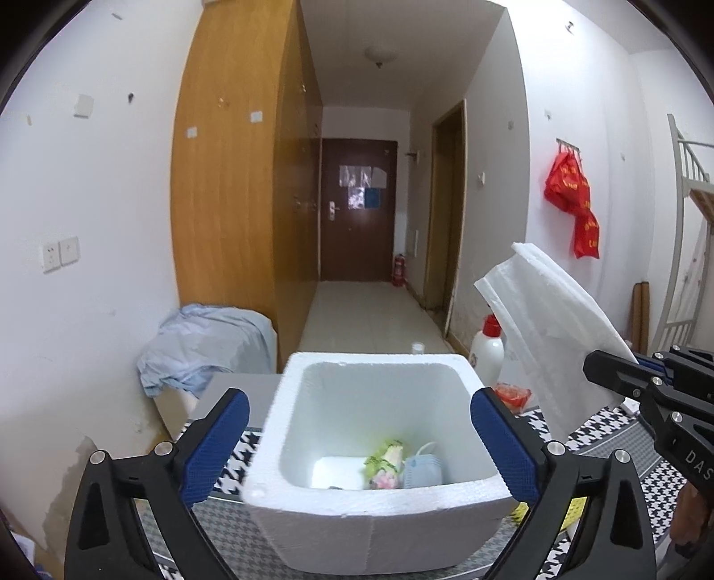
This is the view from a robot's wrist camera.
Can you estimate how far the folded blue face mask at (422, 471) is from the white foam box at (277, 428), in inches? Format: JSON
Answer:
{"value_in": 6.1}
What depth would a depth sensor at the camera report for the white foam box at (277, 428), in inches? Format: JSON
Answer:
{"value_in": 6.8}
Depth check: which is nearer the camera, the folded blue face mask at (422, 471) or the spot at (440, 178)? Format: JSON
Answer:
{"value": "folded blue face mask at (422, 471)"}
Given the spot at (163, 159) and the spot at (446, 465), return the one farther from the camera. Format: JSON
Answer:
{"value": "spot at (163, 159)"}
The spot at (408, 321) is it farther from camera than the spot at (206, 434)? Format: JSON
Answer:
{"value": true}
